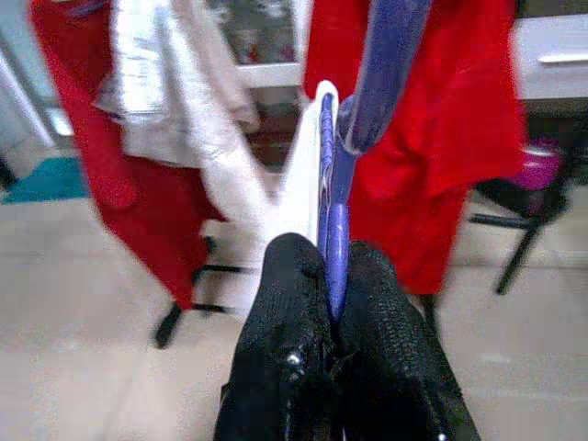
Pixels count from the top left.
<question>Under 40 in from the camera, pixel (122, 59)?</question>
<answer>Yes</answer>
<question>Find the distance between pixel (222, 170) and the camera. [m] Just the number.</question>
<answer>0.549</answer>
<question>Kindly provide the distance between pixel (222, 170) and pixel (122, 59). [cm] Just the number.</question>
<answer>19.6</answer>
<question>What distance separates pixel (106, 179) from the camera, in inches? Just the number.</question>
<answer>21.7</answer>
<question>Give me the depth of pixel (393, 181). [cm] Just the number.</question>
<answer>61.5</answer>
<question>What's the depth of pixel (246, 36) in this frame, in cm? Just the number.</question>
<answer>99.2</answer>
